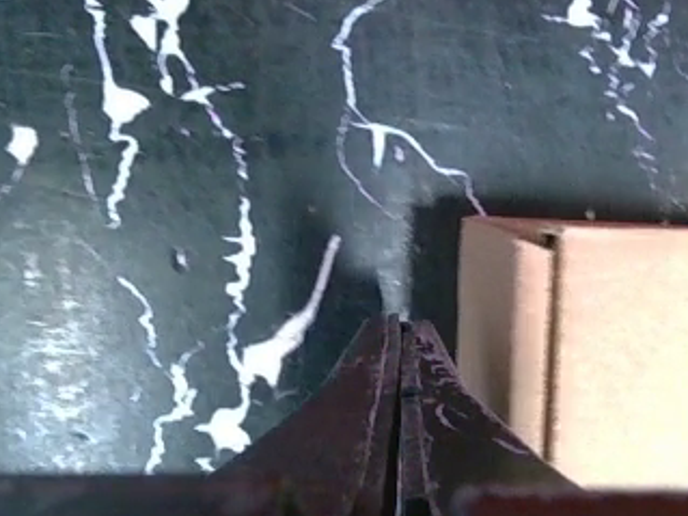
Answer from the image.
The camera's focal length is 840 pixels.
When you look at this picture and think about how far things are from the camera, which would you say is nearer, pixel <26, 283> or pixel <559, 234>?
Of pixel <26, 283> and pixel <559, 234>, the lower depth value goes to pixel <559, 234>.
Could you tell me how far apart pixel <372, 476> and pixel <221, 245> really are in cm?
The distance from pixel <372, 476> to pixel <221, 245> is 10.1 centimetres.
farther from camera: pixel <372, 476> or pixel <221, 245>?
Measured from the camera, the farther of pixel <372, 476> and pixel <221, 245> is pixel <221, 245>.
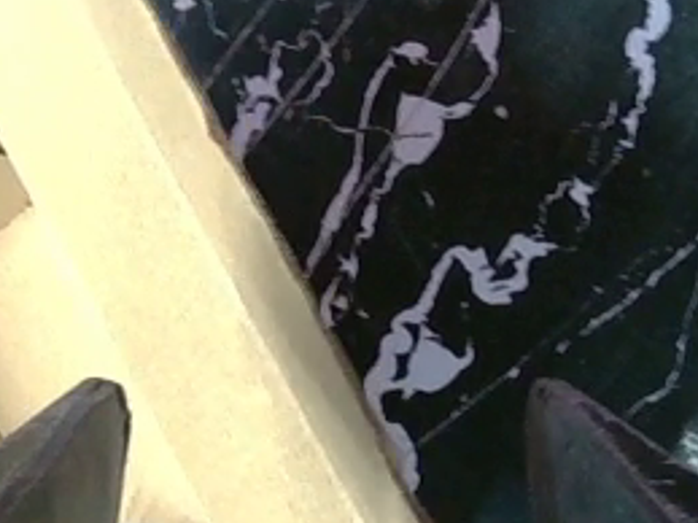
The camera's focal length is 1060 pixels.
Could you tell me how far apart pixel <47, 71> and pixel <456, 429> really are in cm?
The distance from pixel <47, 71> to pixel <456, 429> is 14.1 centimetres.
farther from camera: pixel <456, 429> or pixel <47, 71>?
Measured from the camera, the farther of pixel <456, 429> and pixel <47, 71> is pixel <456, 429>.
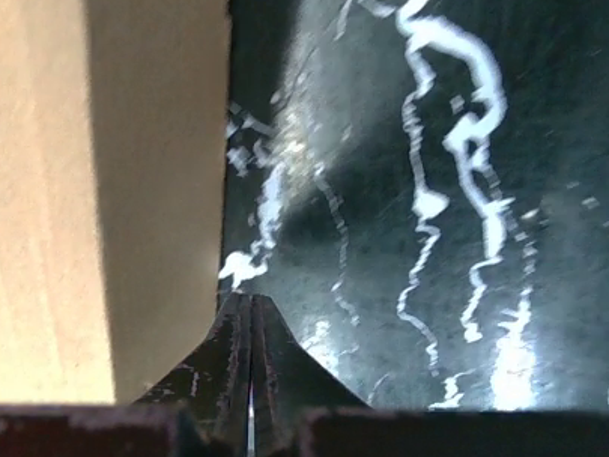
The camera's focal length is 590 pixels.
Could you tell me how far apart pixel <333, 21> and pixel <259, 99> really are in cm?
The distance from pixel <333, 21> to pixel <259, 99> is 2.5 centimetres.
